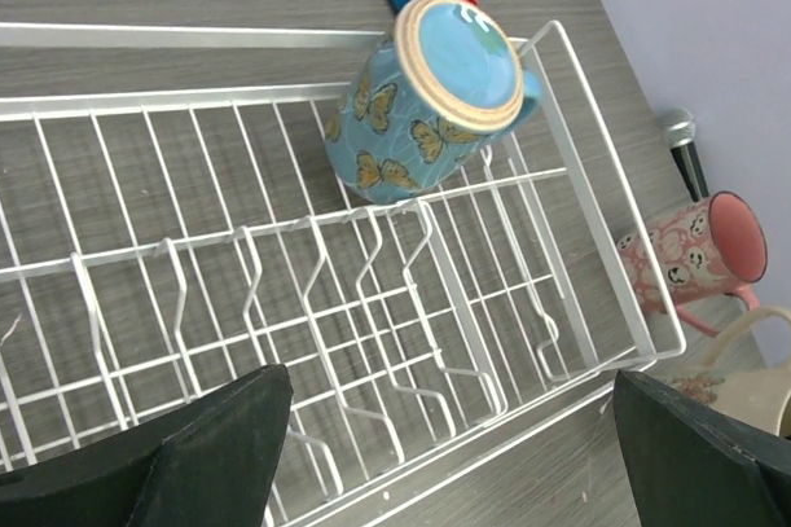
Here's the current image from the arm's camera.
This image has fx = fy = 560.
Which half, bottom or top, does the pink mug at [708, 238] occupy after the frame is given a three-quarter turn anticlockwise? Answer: Bottom.
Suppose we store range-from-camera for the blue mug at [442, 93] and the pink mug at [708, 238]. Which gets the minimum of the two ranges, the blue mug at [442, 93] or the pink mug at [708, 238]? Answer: The blue mug.
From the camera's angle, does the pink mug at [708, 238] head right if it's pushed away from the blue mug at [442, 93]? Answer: Yes.
